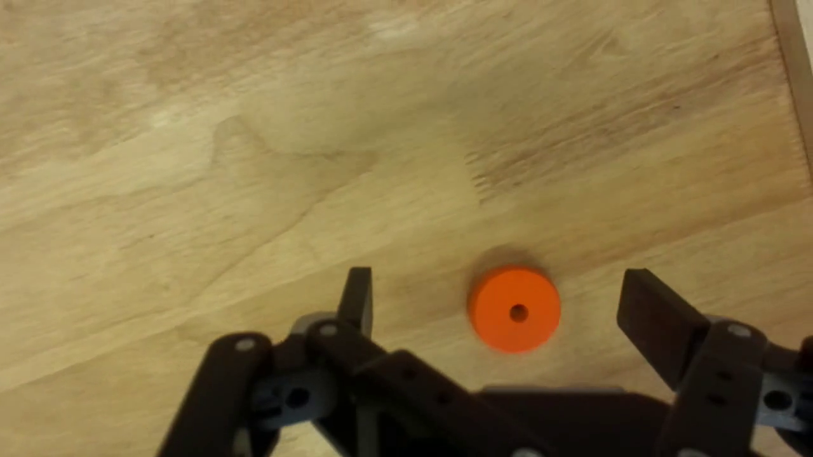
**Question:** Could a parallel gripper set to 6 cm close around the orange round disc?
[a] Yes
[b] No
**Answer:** a

